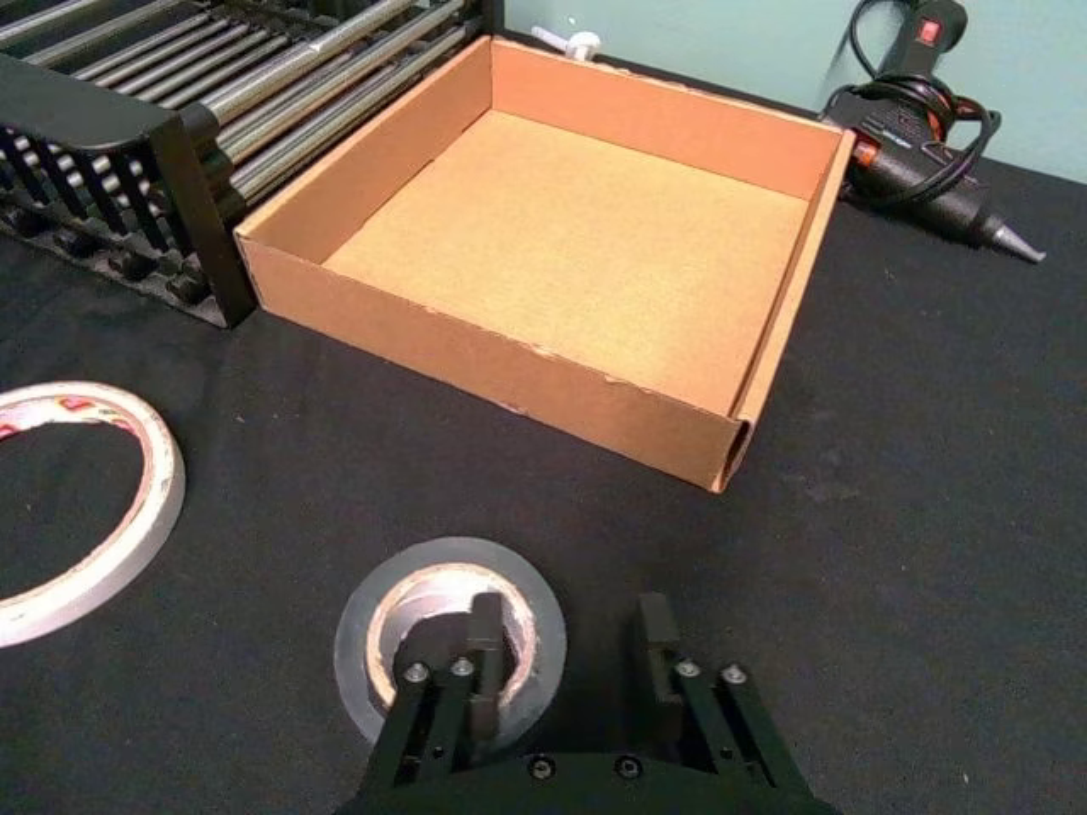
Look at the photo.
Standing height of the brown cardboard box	4 centimetres.
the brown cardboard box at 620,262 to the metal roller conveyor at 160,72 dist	29 centimetres.
